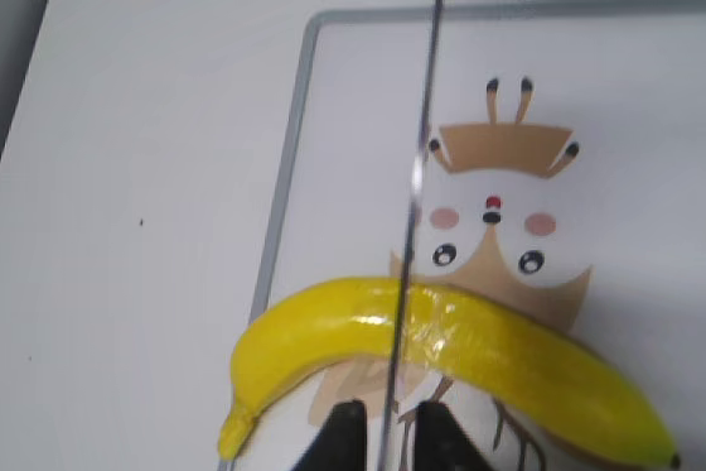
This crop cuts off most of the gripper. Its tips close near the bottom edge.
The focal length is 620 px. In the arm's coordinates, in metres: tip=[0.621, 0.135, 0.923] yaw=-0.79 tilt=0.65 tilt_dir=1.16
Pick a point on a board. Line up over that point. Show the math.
Board: at (633, 243)
Spot straight below the gripper: (479, 446)
Gap right in the image ≈ 0.064 m
Gap up in the image ≈ 0.080 m
Image right, in the arm's axes = (cos(yaw), sin(yaw)) = (cos(-0.79), sin(-0.79)) = (0.704, -0.710)
Image up, in the arm's axes = (-sin(yaw), cos(yaw)) = (0.710, 0.704)
Move = gap right × image right + gap up × image up = 0.064 × (0.704, -0.710) + 0.080 × (0.710, 0.704) = (0.102, 0.011) m
Target = tip + move = (0.621, 0.135) + (0.102, 0.011) = (0.723, 0.146) m
Distance to move = √(0.102² + 0.011²) = 0.103 m
Already lined up (within 0.02 m)? 0.103 ≥ 0.02, so no
